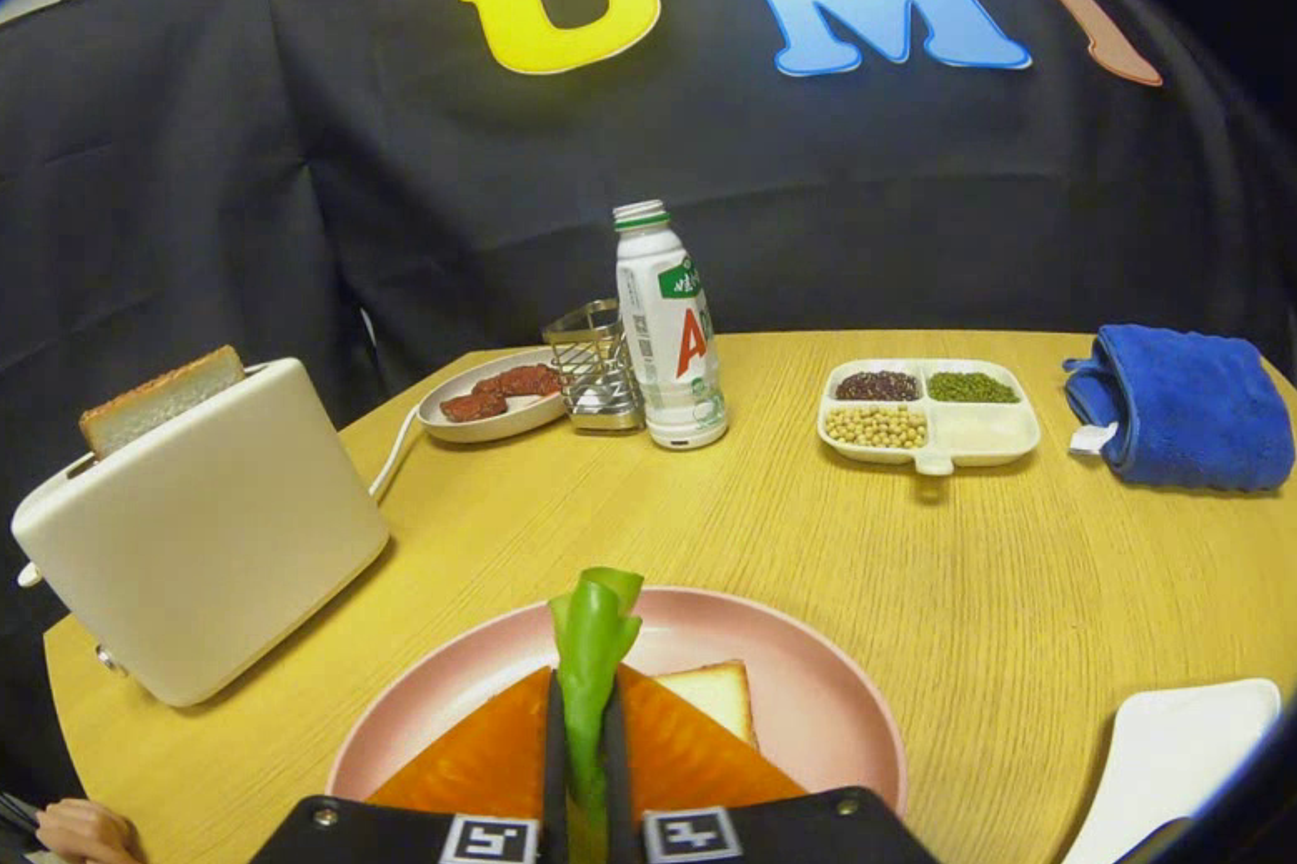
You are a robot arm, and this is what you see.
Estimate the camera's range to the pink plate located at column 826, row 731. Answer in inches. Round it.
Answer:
3 inches
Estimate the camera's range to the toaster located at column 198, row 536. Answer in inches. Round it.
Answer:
4 inches
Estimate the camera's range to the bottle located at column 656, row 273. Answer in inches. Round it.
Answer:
6 inches
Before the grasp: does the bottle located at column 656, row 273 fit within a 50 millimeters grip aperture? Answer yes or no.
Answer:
yes
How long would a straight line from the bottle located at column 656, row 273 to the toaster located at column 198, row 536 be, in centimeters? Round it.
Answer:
14 centimeters
